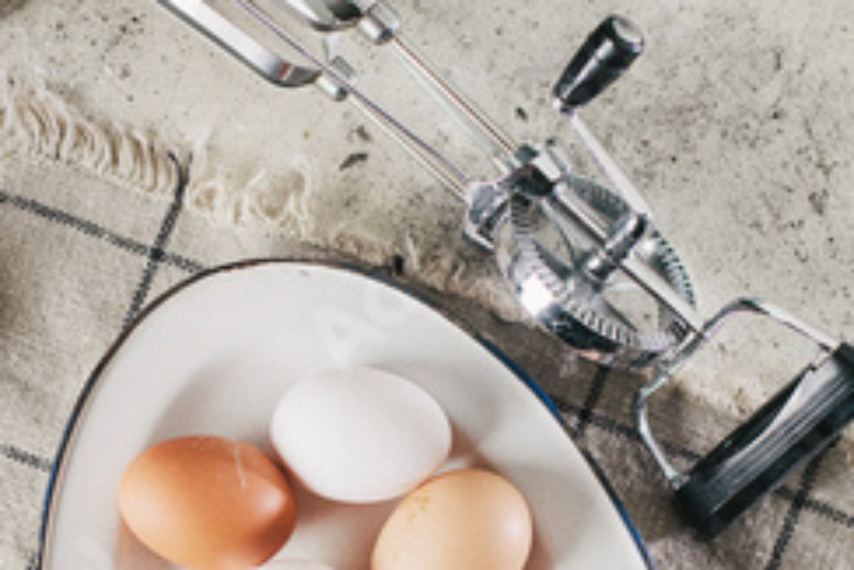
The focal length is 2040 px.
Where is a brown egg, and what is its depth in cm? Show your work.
Pixel: (208, 501)
Edge pixels: (120, 484), (292, 519)
Span in the image = sqrt((292 - 120)^2 + (519 - 484)^2) = 176 px
Real span: about 5.6 cm
Distance = focal length * real span / span in the image = 2040 * 5.6 / 176 = 64.9 cm
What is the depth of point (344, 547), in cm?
68.4
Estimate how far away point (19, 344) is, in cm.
70.0
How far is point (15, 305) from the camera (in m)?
0.700
